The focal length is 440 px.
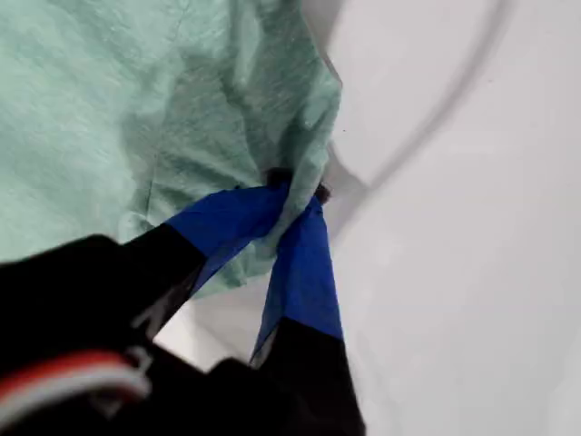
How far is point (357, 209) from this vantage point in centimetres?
18.6

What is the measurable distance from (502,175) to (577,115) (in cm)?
3.1

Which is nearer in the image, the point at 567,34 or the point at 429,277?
the point at 567,34

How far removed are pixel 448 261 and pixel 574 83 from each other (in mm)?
84

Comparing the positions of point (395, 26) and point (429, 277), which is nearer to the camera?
point (395, 26)

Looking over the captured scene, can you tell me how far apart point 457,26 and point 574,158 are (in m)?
0.07

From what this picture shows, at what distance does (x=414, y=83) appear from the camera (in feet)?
0.50

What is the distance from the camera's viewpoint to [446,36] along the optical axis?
0.14 m

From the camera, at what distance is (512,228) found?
0.18 meters

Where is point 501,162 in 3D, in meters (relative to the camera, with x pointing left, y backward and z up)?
(-0.080, -0.167, 0.021)

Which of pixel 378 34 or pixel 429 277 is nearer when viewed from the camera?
pixel 378 34

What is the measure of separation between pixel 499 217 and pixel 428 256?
0.109ft

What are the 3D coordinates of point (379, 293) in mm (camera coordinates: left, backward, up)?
(-44, -214, -36)

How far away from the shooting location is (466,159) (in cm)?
16.9

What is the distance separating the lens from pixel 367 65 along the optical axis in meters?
0.15

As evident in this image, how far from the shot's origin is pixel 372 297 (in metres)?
0.22

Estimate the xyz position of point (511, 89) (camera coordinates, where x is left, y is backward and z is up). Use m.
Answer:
(-0.076, -0.153, 0.044)

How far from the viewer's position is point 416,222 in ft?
0.62

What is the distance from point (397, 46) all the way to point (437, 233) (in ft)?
0.27

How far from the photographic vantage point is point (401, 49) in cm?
14.8

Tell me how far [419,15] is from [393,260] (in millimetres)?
103
